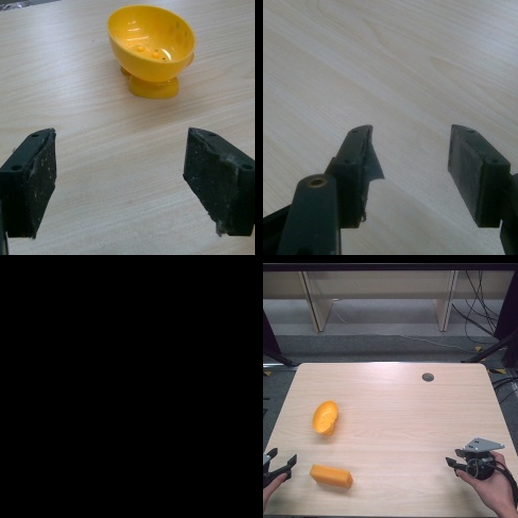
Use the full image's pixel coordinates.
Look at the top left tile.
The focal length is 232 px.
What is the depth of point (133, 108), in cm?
22.7
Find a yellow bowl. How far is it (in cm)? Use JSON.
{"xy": [152, 45], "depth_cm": 24.8}
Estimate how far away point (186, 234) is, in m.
0.143
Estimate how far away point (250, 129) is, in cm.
20.3
